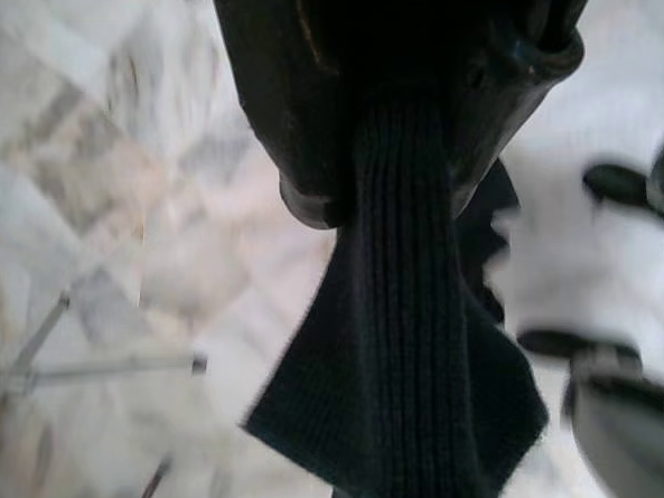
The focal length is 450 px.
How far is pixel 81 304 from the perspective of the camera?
40.53 inches

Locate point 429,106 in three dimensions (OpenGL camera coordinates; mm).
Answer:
(13, 19, -60)

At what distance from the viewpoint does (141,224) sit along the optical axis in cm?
95.3

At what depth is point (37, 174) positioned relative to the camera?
1.014 m

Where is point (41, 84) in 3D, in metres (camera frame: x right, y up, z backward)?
(-0.634, 0.360, -0.974)

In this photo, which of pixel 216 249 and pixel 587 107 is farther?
pixel 216 249

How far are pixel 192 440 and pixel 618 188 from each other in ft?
3.205

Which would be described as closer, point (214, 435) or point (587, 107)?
point (587, 107)

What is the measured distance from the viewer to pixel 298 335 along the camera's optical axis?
2.96 inches

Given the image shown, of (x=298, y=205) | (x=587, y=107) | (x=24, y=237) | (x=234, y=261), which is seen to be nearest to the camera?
(x=298, y=205)

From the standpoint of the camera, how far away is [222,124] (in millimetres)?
875

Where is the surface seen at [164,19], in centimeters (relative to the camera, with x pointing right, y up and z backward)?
(-33.0, 45.1, -87.7)

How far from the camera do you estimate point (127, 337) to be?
39.58 inches

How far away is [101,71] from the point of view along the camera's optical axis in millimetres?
930

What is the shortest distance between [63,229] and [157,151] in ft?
1.028

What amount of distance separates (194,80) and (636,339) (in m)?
0.912

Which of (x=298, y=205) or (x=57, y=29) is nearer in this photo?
(x=298, y=205)

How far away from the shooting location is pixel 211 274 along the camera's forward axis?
3.032 ft

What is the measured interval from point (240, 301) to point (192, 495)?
50.3cm

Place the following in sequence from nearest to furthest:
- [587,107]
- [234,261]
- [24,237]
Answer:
[587,107] → [234,261] → [24,237]

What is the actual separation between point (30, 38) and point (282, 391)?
47.17 inches

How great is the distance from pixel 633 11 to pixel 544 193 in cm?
28.3

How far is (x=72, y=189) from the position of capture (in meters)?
0.992
